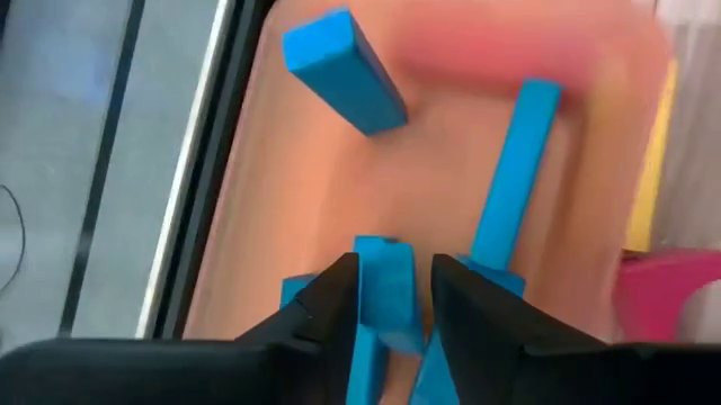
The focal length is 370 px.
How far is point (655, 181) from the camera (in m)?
0.13
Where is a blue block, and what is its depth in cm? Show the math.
Location: (536, 102)
Endpoints: (486, 267), (543, 81)
Size in the image = √((543 - 486)² + (267 - 81)²) = 195 px
Physical size ≈ 7.2 cm
Depth = focal length · physical size / size in the image = 370 · 7.2 / 195 = 13.7 cm
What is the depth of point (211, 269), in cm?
19.0
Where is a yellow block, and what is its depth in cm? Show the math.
Location: (644, 204)
Endpoints: (636, 250), (661, 93)
Size in the image = √((661 - 636)² + (250 - 93)²) = 159 px
Physical size ≈ 6.1 cm
Depth = focal length · physical size / size in the image = 370 · 6.1 / 159 = 14.2 cm
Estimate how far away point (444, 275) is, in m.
0.09
